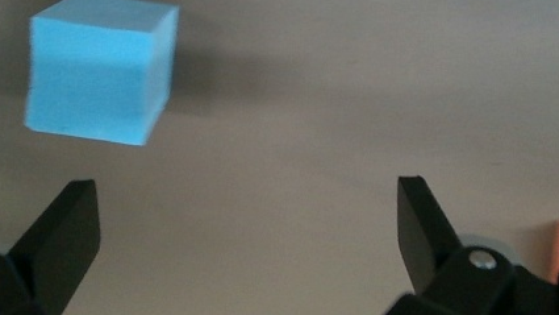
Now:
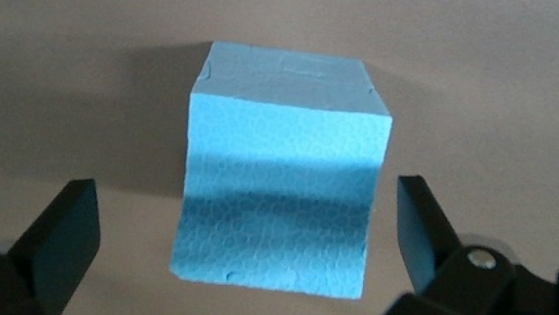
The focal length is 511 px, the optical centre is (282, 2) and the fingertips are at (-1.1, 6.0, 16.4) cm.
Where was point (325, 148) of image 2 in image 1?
[113, 49]
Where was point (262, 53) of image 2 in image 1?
out of view
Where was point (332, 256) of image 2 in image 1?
[126, 118]
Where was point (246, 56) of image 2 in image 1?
[94, 0]
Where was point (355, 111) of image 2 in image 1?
[133, 29]
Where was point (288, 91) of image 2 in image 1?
[101, 18]
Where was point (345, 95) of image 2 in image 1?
[137, 21]
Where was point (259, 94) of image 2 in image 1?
[79, 19]
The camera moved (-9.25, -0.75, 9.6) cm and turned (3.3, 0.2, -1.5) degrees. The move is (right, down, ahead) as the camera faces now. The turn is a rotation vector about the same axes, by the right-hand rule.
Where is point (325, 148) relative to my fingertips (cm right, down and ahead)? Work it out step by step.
Match in image 1: (113, 49)
Lens distortion: small
With the camera's turn undone = (113, 49) rotated by (-3.3, -0.2, 1.5) degrees = (108, 74)
Shift in x = 108 - 325 = -217 px
Pixels from centre = 108 - 282 = -174 px
Depth = (focal length × move right - pixels from centre × move ahead) / shift = (511 × (-9.25) - (-174) × 9.6) / (-217) = (-4726.75 - (-1670.4)) / (-217) = -3056.35 / (-217) = 14.1 cm
Right of the camera = (x - centre x) × depth / focal length = (325 - 282) × 14.1 / 511 = 1.2 cm
Down from the camera = (y - centre y) × depth / focal length = (148 - 2) × 14.1 / 511 = 4.0 cm
Offset = (right, down, depth) - fingertips = (1.2, 4.0, 14.1) - (-1.1, 6.0, 16.4) = (2.3, -2.0, -2.3) cm
If I closed now, would that point be between the fingertips? no
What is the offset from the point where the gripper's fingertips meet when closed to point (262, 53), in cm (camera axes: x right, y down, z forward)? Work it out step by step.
Match in image 1: out of view, so can't triangulate
Depth ≈ 19.1 cm
Right of the camera = (x - centre x) × depth / focal length = (262 - 282) × 19.1 / 511 = -0.7 cm
Down from the camera = (y - centre y) × depth / focal length = (53 - 2) × 19.1 / 511 = 1.9 cm
Offset = (right, down, depth) - fingertips = (-0.7, 1.9, 19.1) - (-1.1, 6.0, 16.4) = (0.4, -4.1, 2.7) cm
If I closed now, would that point be between the fingertips? no
